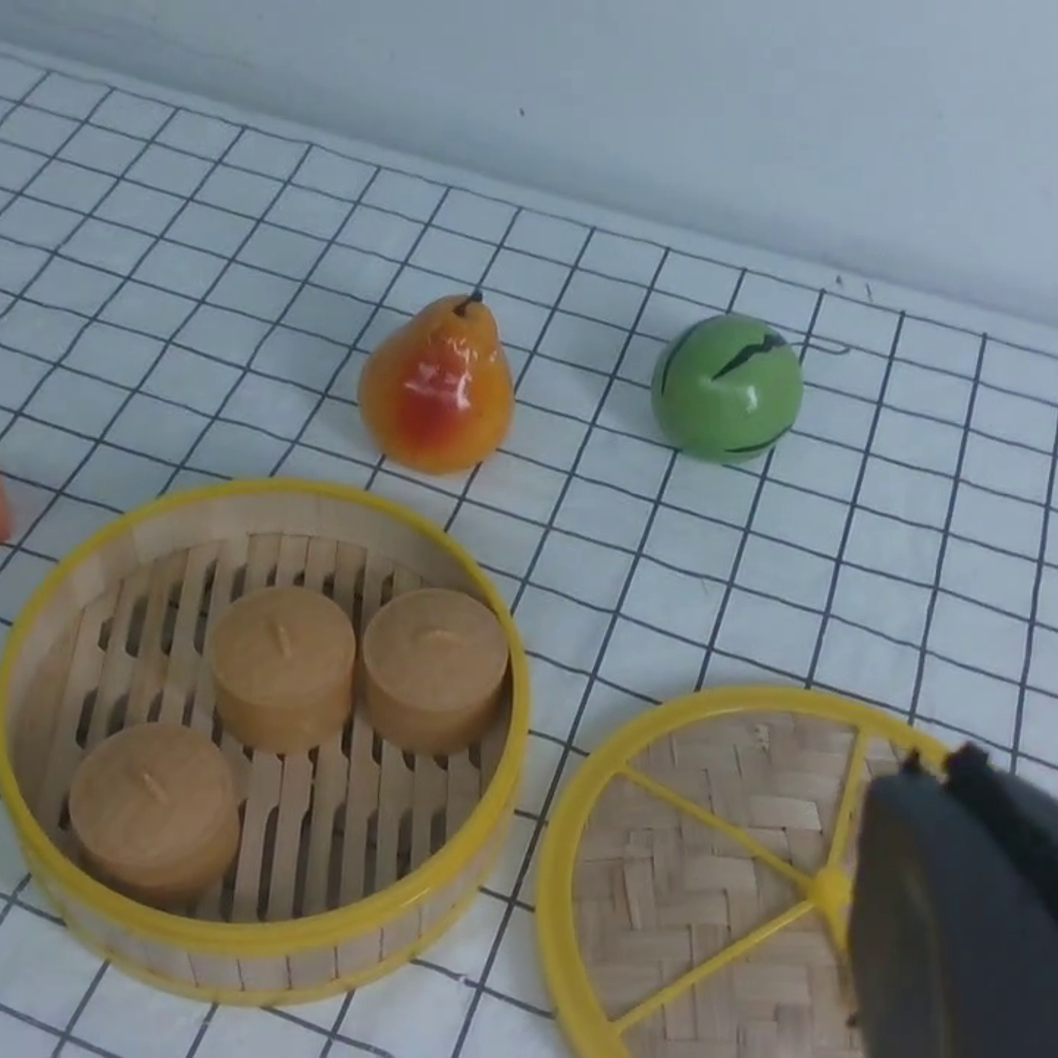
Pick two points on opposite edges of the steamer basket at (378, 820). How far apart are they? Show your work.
Actual size ≈ 23.2 cm
Edges: (257, 481), (257, 1004)
Size in pixels = 1004 - 481 = 523 px
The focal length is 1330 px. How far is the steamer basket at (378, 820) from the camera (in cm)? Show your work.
Distance from the camera = focal length · actual size / size in pixels = 1330 · 23.2 / 523 = 59.0 cm
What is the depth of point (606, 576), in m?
0.674
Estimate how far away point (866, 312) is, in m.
0.797
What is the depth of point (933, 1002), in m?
0.081
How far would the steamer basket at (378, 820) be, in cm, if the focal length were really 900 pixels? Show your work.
Distance from the camera = focal length · actual size / size in pixels = 900 · 23.2 / 523 = 39.9 cm
